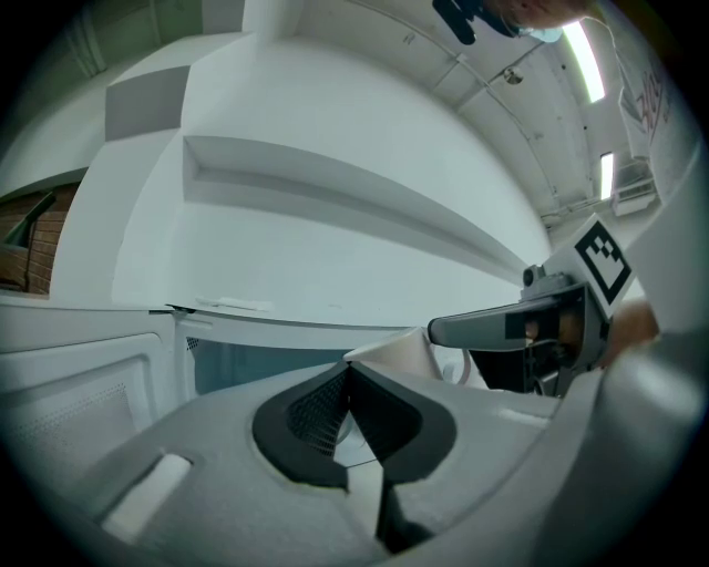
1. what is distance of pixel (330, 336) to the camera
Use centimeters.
Roughly 20.8 centimeters from the viewpoint.
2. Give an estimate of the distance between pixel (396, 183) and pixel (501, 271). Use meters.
Close to 1.242 meters.
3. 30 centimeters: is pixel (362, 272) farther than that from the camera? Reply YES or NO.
YES.
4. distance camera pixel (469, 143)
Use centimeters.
About 95.7 centimeters from the camera.
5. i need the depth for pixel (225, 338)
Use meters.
It's about 0.160 meters away.
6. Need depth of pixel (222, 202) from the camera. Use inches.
It's 18.4 inches away.
